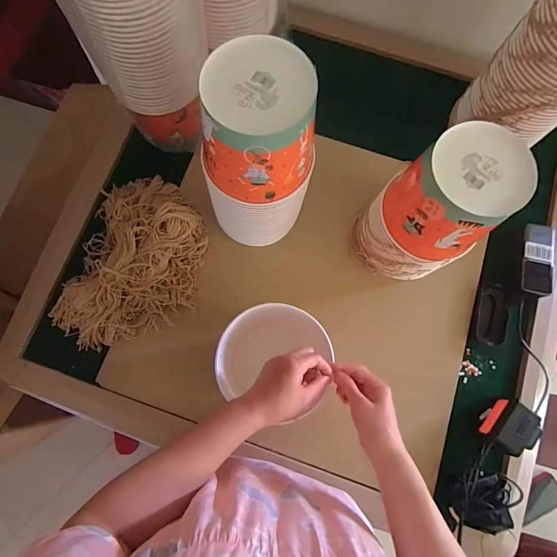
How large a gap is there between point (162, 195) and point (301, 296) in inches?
17.41

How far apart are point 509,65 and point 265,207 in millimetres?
474

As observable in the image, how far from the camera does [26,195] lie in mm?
1017

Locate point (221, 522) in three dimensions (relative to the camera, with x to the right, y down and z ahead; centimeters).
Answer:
(-5.1, 21.7, 30.8)

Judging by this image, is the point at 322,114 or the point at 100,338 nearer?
the point at 100,338

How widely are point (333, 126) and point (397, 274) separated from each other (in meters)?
0.407

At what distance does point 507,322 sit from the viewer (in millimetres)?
658

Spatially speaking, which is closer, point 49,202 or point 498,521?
point 498,521

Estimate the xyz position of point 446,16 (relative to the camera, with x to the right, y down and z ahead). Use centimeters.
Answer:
(33.9, -53.1, 75.1)

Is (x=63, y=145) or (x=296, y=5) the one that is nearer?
(x=296, y=5)

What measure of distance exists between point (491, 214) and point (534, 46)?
0.315m

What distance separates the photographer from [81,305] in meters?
0.581

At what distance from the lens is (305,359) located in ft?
1.482

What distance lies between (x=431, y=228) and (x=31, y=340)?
67.2 cm

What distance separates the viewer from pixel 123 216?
1.972ft

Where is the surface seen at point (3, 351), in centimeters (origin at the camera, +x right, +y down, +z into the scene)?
(-46.9, 12.5, 57.7)

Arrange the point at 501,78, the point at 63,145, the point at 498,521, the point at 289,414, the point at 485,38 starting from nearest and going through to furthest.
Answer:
the point at 289,414 < the point at 498,521 < the point at 501,78 < the point at 485,38 < the point at 63,145

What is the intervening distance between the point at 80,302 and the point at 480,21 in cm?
93.2

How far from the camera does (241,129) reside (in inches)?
14.87

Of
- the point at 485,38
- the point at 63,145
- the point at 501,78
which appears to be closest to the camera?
the point at 501,78

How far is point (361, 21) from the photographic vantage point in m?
0.776

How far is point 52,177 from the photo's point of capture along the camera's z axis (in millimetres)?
1064

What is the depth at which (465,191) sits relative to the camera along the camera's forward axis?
455mm
